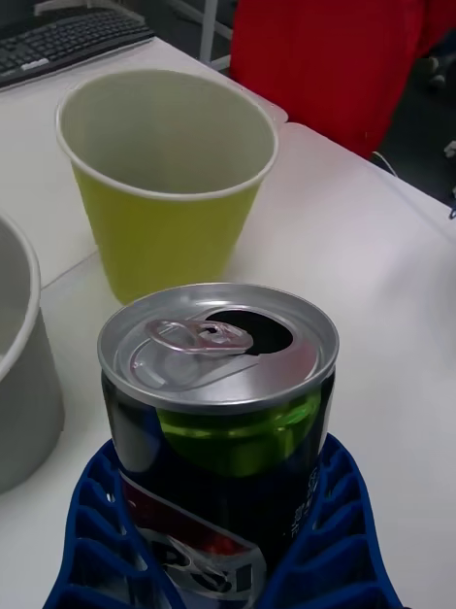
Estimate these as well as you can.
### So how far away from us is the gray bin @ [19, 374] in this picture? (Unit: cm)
Approximately 23.7 centimeters

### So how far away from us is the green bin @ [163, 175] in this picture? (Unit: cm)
Approximately 49.1 centimeters

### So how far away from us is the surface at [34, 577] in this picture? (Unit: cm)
Approximately 33.1 centimeters

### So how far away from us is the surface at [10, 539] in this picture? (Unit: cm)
Approximately 34.3 centimeters

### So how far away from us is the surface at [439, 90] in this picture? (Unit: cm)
Approximately 284.6 centimeters

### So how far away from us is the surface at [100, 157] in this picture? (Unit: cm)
Approximately 42.6 centimeters

